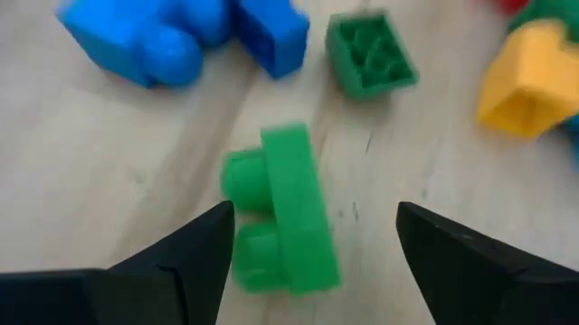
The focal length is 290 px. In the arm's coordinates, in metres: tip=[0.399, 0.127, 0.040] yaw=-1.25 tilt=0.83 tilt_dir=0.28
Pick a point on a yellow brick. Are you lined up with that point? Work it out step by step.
Yellow brick: pixel (529, 95)
Spot straight below the gripper: (319, 213)
Gap right in the image ≈ 0.101 m
Gap up in the image ≈ 0.058 m
Image right, in the arm's axes = (cos(yaw), sin(yaw)) = (cos(-1.25), sin(-1.25)) = (0.315, -0.949)
Image up, in the arm's axes = (-sin(yaw), cos(yaw)) = (0.949, 0.315)
Move = gap right × image right + gap up × image up = 0.101 × (0.315, -0.949) + 0.058 × (0.949, 0.315) = (0.087, -0.078) m
Target = tip + move = (0.399, 0.127) + (0.087, -0.078) = (0.486, 0.049) m
Length of the move = √(0.087² + (-0.078)²) = 0.117 m
Lined up (within 0.02 m)? 0.117 ≥ 0.02, so no
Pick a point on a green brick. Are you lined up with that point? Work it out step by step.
Green brick: pixel (374, 70)
Spot straight below the gripper: (319, 213)
Gap right in the image ≈ 0.030 m
Gap up in the image ≈ 0.073 m
Image right, in the arm's axes = (cos(yaw), sin(yaw)) = (cos(-1.25), sin(-1.25)) = (0.315, -0.949)
Image up, in the arm's axes = (-sin(yaw), cos(yaw)) = (0.949, 0.315)
Move = gap right × image right + gap up × image up = 0.030 × (0.315, -0.949) + 0.073 × (0.949, 0.315) = (0.079, -0.005) m
Target = tip + move = (0.399, 0.127) + (0.079, -0.005) = (0.478, 0.122) m
Length of the move = √(0.079² + (-0.005)²) = 0.079 m
Lined up (within 0.02 m)? 0.079 ≥ 0.02, so no
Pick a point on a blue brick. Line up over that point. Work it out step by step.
Blue brick: pixel (272, 27)
Spot straight below the gripper: (319, 213)
Gap right in the image ≈ -0.021 m
Gap up in the image ≈ 0.087 m
Image right, in the arm's axes = (cos(yaw), sin(yaw)) = (cos(-1.25), sin(-1.25)) = (0.315, -0.949)
Image up, in the arm's axes = (-sin(yaw), cos(yaw)) = (0.949, 0.315)
Move = gap right × image right + gap up × image up = -0.021 × (0.315, -0.949) + 0.087 × (0.949, 0.315) = (0.076, 0.047) m
Target = tip + move = (0.399, 0.127) + (0.076, 0.047) = (0.475, 0.174) m
Length of the move = √(0.076² + 0.047²) = 0.089 m
Lined up before the move (within 0.02 m)? 0.089 ≥ 0.02, so no
